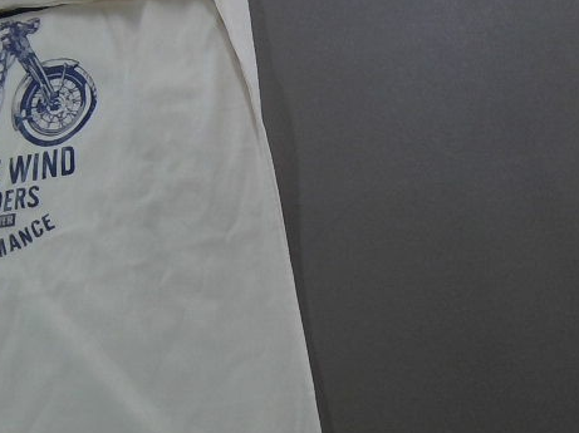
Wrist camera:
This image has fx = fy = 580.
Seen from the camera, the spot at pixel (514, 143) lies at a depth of 284 mm.
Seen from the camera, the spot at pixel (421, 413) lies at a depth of 257 mm.
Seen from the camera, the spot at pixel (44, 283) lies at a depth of 307 mm.
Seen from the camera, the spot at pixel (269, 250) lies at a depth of 292 mm.
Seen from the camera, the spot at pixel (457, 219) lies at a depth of 279 mm.
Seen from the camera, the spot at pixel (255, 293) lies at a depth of 286 mm.
